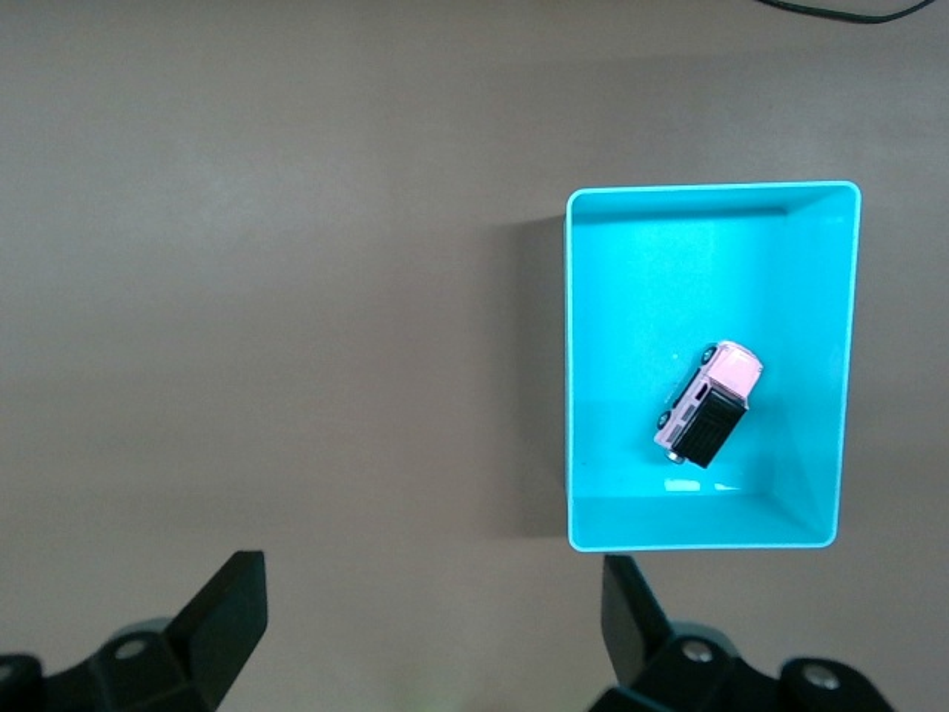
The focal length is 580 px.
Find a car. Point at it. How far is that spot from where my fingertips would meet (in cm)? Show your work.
Where the fingertips would meet: at (440, 567), depth ≈ 16.4 cm
Car: at (709, 407), depth ≈ 50.8 cm
Forward = object depth − fingertip depth = 50.8 − 16.4 = 34.4 cm
Right of the fingertips ≈ 21.6 cm
Down from the fingertips ≈ -1.6 cm
Distance = √(forward² + right² + down²) = √(34.4² + 21.6² + (-1.6)²) = 40.7 cm
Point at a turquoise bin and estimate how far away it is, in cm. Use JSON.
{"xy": [676, 267], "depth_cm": 54.9}
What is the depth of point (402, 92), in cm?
53.3
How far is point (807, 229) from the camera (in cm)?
50.8
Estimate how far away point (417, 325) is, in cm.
56.6
